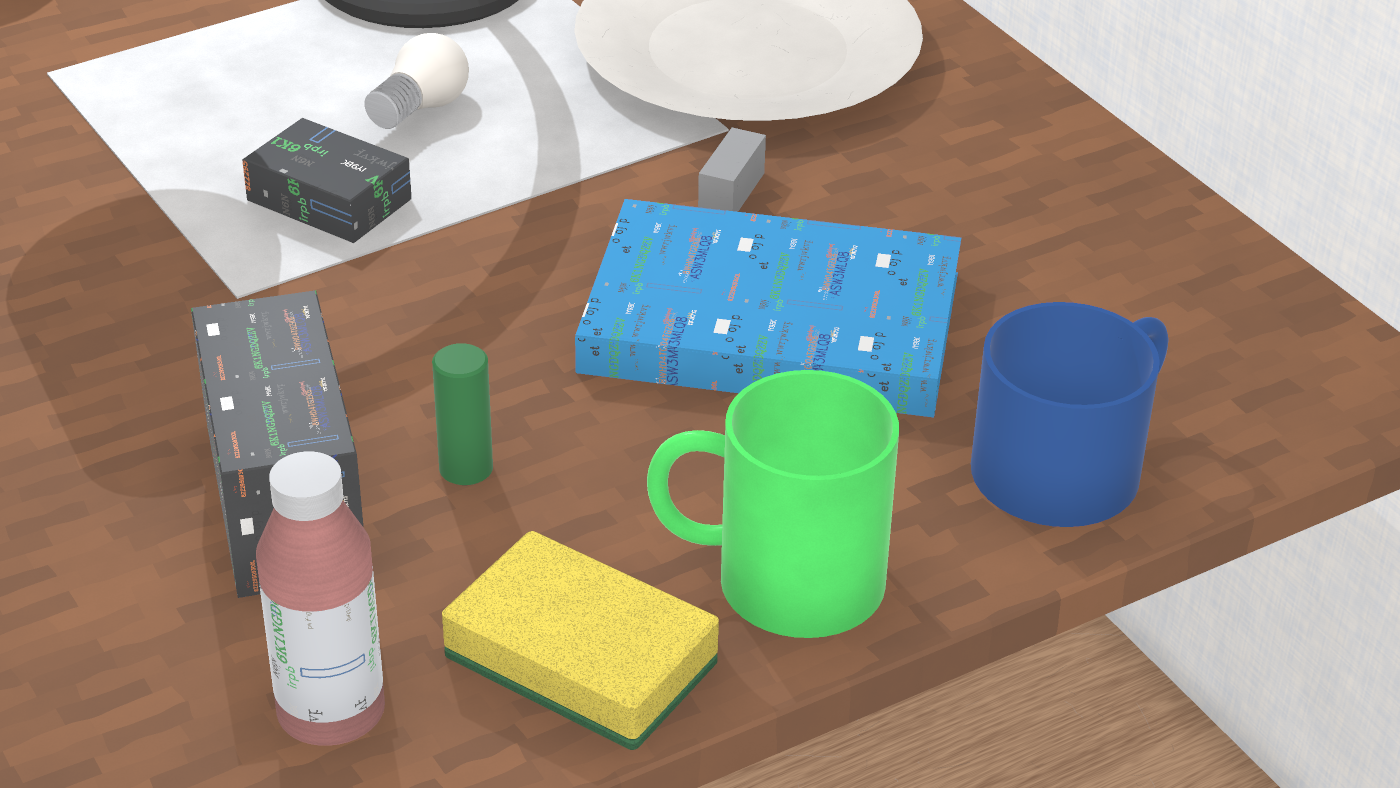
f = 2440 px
**Question:** how wide would u say the sponge @ 581,639 is
Give it in cm. Return JSON.
**Answer:** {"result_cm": 7.4}

**Question:** How much jaw opening does the mug @ 791,522 require, in cm? Return JSON.
**Answer:** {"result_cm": 11.7}

**Question:** Checking: how far is the mug @ 791,522 from my camera right now, in cm? Return JSON.
**Answer:** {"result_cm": 111.3}

**Question:** How far is the box @ 268,409 from where the picture was taken, in cm? Return JSON.
**Answer:** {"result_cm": 115.8}

**Question:** What is the distance between the camera and the sponge @ 581,639, in cm? Return JSON.
**Answer:** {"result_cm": 111.1}

